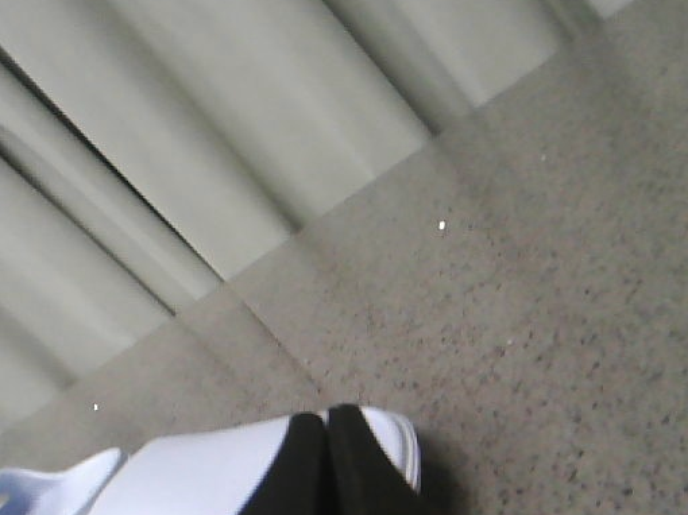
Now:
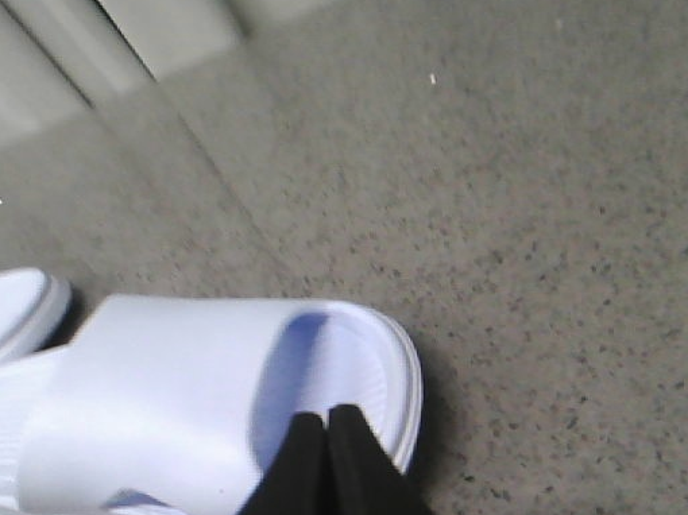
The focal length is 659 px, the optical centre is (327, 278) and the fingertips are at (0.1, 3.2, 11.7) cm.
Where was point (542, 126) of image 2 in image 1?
[532, 238]
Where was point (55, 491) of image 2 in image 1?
out of view
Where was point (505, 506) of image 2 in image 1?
out of view
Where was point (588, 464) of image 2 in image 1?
[589, 509]
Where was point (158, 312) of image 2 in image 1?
[194, 443]
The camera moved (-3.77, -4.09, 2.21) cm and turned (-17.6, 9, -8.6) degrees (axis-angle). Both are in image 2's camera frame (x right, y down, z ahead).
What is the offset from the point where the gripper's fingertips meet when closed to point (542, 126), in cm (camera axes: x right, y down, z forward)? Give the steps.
Same point in image 1: (532, 238)
Lens distortion: small
Corrected for the turn = (532, 238) rotated by (17.6, -9, 8.6) degrees = (451, 55)
Parallax in x = 451 - 542 = -91 px
Pixels from centre = 451 - 327 = 124 px
Depth = (focal length * move right - pixels from centre * move ahead) / parallax = (659 * (-3.77) - 124 * 2.21) / (-91) = (-2484.43 - 274.04) / (-91) = -2758.47 / (-91) = 30.3 cm
Right of the camera = (x - centre x) * depth / focal length = (542 - 327) * 30.3 / 659 = 9.9 cm
Down from the camera = (y - centre y) * depth / focal length = (126 - 278) * 30.3 / 659 = -7.0 cm
From the fingertips = (right, down, depth) - fingertips = (9.9, -7.0, 30.3) - (0.1, 3.2, 11.7) = (9.8, -10.2, 18.6) cm
Is that point where the fingertips would close? no
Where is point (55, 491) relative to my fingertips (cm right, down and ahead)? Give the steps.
Same point in image 1: out of view, so can't triangulate
Depth ≈ 22.2 cm
Right of the camera = (x - centre x) * depth / focal length = (55 - 327) * 22.2 / 659 = -9.2 cm
Down from the camera = (y - centre y) * depth / focal length = (491 - 278) * 22.2 / 659 = 7.2 cm
From the fingertips = (right, down, depth) - fingertips = (-9.2, 7.2, 22.2) - (0.1, 3.2, 11.7) = (-9.3, 4.0, 10.5) cm
Is that point where the fingertips would close? no
